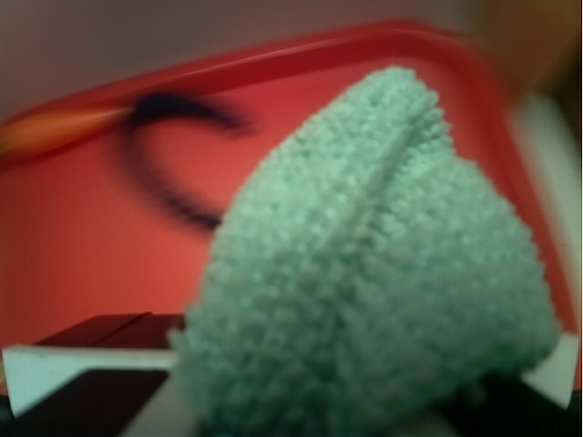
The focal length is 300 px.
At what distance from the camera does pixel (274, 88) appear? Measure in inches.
about 8.1 in

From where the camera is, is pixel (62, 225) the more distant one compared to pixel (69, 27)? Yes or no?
yes

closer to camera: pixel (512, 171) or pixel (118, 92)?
pixel (512, 171)

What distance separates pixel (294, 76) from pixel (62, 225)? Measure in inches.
about 7.5 in

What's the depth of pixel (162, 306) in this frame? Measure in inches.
about 7.1 in

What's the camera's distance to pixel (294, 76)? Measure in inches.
about 8.1 in

